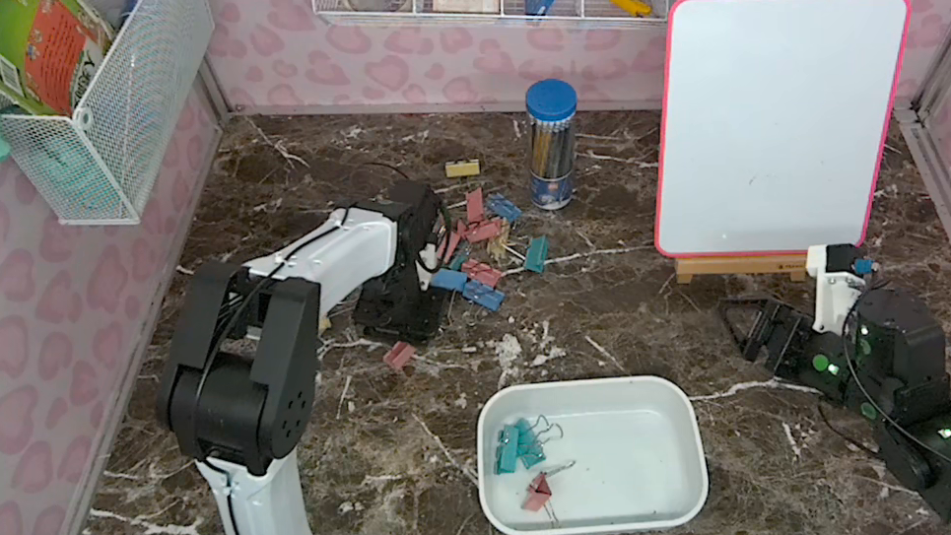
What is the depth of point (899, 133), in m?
1.20
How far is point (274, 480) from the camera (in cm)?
55.2
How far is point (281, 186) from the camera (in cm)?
113.3
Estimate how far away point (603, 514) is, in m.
0.82
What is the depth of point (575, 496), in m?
0.83
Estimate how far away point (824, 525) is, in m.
0.82
